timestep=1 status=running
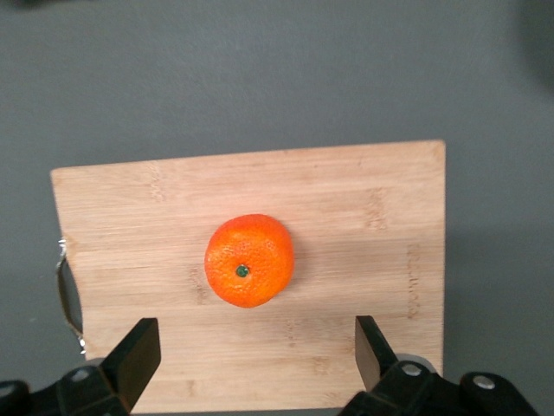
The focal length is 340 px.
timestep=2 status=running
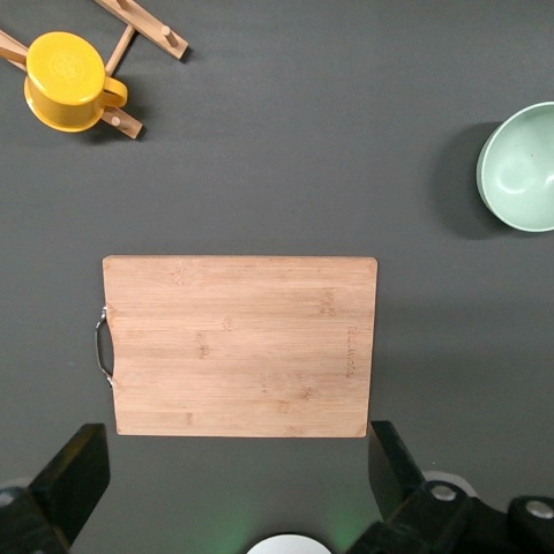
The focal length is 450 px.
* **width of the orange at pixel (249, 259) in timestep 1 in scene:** 2.6 in.
